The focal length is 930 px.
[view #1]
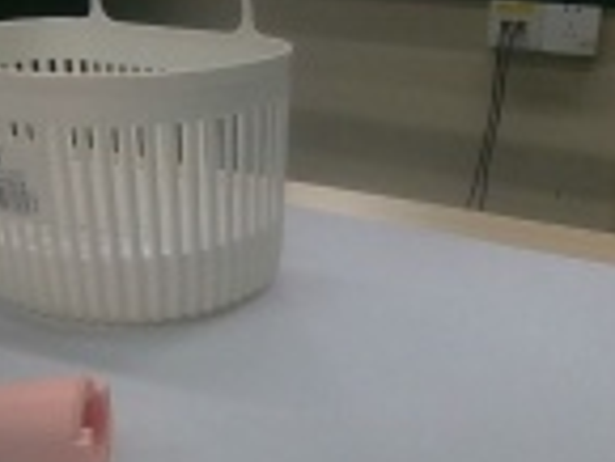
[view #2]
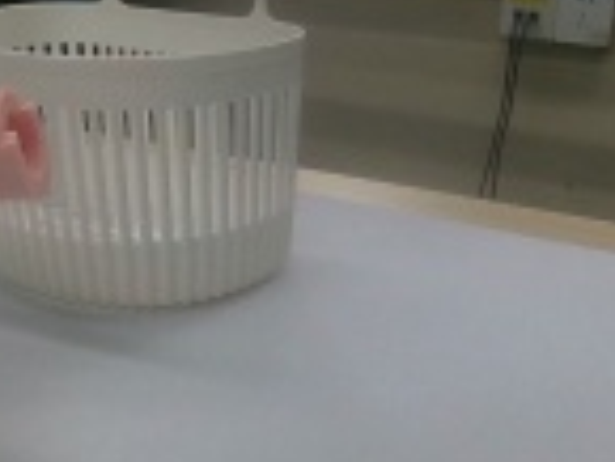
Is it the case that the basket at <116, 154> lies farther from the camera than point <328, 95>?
no
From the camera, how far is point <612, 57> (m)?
1.457 m
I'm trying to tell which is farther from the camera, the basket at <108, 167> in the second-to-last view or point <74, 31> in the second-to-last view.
point <74, 31> in the second-to-last view
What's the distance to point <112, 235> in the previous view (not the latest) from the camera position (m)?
0.345 m
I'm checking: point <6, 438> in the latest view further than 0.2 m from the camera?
yes
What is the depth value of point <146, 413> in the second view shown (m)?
0.295 m
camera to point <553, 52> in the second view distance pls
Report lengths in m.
1.492 m
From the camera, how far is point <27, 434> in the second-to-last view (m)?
0.242 m
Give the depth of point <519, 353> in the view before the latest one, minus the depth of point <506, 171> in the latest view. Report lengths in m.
-1.241 m
